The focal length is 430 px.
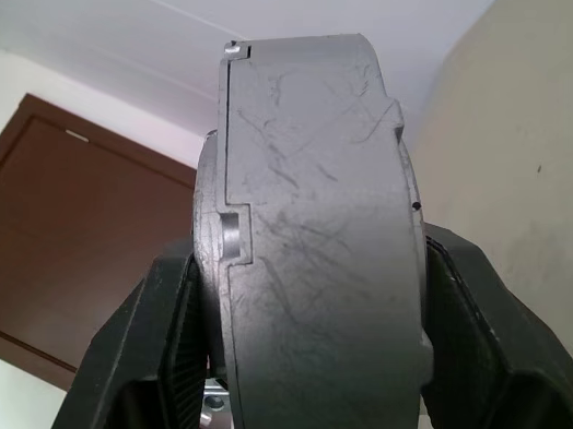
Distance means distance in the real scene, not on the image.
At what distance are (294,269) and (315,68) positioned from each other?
43 mm

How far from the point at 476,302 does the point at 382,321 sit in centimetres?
1.4

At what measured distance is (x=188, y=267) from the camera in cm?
7.5

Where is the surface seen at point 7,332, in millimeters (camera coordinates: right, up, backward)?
(-710, -301, -1050)

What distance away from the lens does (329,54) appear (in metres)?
0.090

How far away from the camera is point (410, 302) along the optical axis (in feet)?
0.226

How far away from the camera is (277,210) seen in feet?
0.232

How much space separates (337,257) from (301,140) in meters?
0.023

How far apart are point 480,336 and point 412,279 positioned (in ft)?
0.040

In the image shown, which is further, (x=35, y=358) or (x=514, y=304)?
(x=35, y=358)

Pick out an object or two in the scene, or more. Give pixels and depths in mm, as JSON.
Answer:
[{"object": "motor housing", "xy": [323, 255], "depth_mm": 69}]

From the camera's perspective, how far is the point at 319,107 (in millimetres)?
82

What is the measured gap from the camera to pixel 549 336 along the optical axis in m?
0.064

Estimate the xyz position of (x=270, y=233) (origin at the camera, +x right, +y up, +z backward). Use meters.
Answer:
(-0.003, -0.003, -0.070)

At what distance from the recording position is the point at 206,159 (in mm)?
85

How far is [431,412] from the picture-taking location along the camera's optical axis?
7.8cm

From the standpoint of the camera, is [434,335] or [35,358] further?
[35,358]

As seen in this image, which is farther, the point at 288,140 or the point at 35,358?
the point at 35,358
